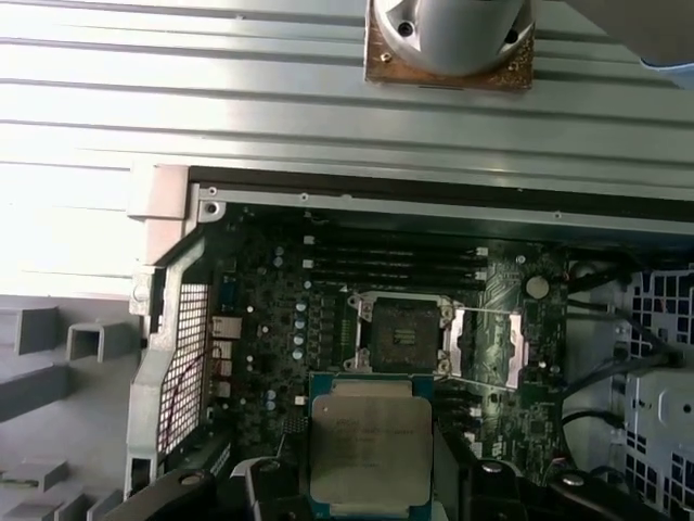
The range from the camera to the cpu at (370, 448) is 5.9in.
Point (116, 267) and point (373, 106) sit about 11.3in from each other.
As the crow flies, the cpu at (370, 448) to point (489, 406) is 10.2in.
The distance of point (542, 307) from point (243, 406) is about 10.9in.
